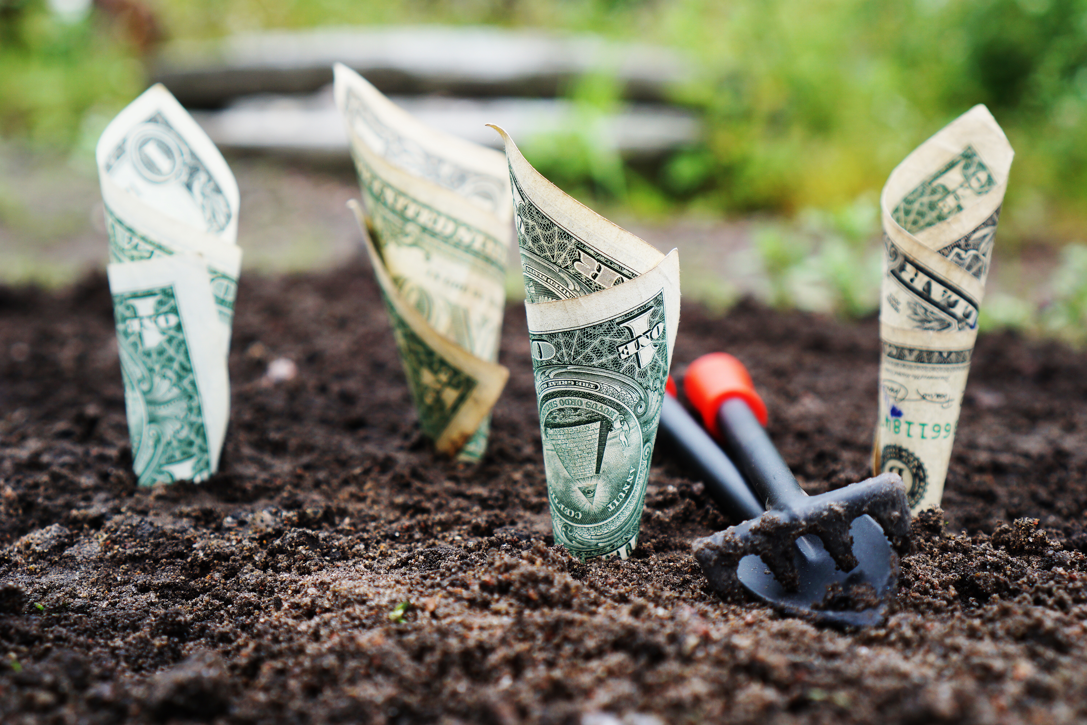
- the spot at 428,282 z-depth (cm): 21
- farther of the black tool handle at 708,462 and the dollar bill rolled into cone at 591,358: black tool handle
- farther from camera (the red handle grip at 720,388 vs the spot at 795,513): red handle grip at 720,388
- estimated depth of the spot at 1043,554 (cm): 17
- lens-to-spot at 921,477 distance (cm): 18
